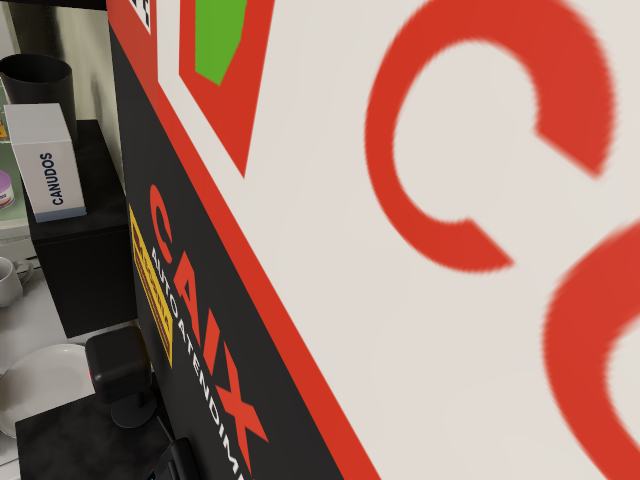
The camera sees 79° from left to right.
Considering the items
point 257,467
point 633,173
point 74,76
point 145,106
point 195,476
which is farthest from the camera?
point 74,76

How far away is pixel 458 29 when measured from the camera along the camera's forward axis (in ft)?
0.29

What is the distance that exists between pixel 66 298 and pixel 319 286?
2.429 feet

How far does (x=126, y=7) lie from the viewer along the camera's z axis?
351 mm

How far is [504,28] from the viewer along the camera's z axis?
0.262 feet

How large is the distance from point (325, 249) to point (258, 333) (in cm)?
10.8

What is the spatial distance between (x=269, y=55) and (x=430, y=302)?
118mm

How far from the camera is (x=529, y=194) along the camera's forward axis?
83mm

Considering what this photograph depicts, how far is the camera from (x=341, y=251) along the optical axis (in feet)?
0.48

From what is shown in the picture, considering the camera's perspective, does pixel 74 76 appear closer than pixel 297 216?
No

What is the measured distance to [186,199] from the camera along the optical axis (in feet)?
1.04

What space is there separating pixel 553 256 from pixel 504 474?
0.06 meters

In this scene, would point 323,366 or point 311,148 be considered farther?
point 323,366

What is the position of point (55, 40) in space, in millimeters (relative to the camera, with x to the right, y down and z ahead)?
(-986, -743, 1448)

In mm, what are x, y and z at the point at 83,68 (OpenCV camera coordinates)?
(-523, -379, 859)

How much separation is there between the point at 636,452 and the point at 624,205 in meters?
0.05

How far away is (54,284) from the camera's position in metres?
0.69

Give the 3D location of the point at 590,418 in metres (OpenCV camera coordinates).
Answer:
(0.057, 0.038, 0.082)

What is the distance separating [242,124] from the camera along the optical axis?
196mm

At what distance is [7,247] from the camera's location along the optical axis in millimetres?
1484

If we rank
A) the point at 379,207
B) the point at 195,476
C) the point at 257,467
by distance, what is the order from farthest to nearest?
1. the point at 195,476
2. the point at 257,467
3. the point at 379,207

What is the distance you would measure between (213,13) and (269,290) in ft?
0.48

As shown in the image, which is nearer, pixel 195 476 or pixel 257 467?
pixel 257 467
